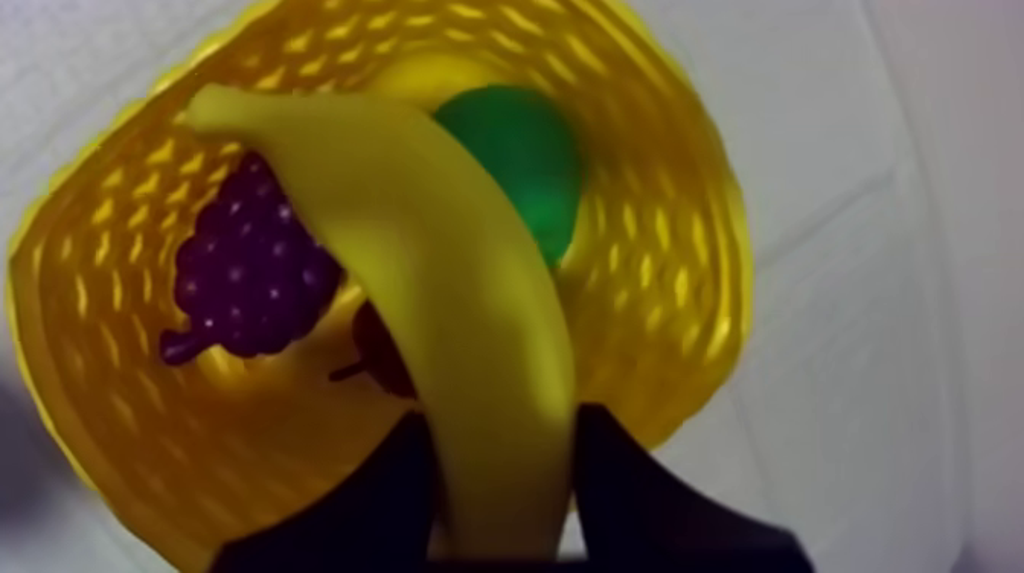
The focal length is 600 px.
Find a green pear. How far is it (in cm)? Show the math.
Location: (526, 154)
Opposite edges: (477, 88), (576, 216)
Size in the image = √((576 - 477)² + (216 - 88)²) = 162 px
Physical size ≈ 5.6 cm
Distance = focal length · physical size / size in the image = 600 · 5.6 / 162 = 20.7 cm
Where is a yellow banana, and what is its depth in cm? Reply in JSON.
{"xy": [442, 259], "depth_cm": 10.2}
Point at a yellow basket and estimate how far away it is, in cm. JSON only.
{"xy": [92, 442], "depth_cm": 14.6}
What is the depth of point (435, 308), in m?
0.10
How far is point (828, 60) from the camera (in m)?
0.28
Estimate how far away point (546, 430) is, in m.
0.11
